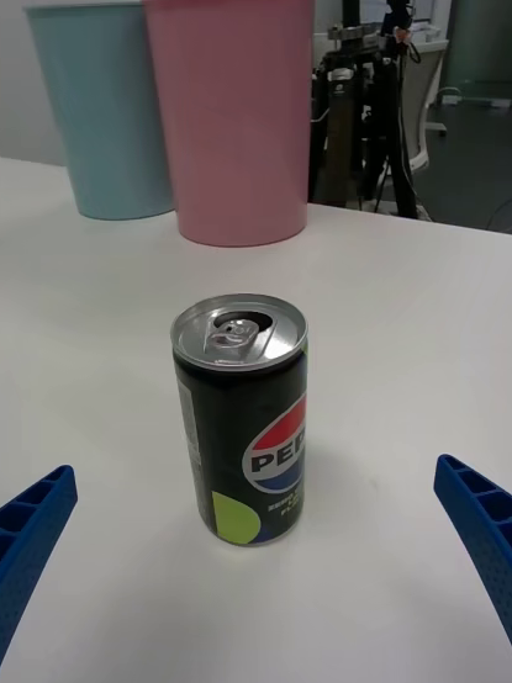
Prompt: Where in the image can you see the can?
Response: x=242, y=419

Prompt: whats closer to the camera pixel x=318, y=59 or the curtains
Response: Not in the image.

